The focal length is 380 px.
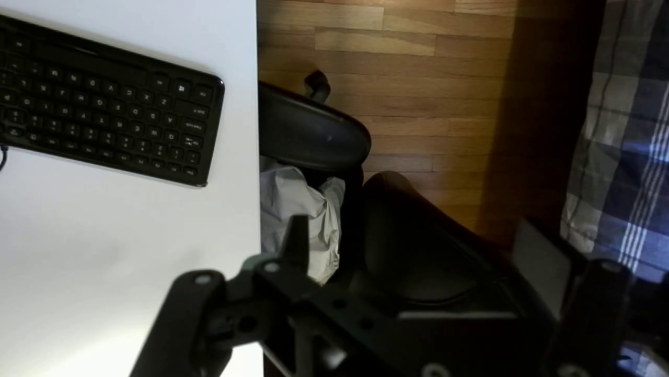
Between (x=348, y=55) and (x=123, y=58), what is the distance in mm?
812

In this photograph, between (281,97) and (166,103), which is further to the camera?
(281,97)

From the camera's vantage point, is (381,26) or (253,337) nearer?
(253,337)

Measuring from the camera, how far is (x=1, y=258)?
1.632 feet

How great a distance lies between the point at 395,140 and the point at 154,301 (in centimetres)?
91.1

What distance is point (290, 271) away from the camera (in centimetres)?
11.3

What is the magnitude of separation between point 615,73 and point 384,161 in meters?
0.66

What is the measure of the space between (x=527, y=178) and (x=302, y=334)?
148.6cm

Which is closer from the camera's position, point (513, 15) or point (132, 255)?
point (132, 255)

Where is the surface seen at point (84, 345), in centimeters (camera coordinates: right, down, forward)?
(-36.9, 22.6, 56.1)

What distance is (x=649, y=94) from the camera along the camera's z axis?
2.513ft

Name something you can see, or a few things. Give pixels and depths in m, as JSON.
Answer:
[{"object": "keyboard", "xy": [105, 104], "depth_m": 0.434}]

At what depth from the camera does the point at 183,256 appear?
20.96 inches

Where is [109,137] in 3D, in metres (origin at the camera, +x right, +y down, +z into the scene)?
(-0.264, -0.061, 0.445)

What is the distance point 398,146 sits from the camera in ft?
4.20

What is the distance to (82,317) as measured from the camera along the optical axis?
544 mm

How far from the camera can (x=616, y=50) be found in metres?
0.83

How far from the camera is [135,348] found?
57.6cm
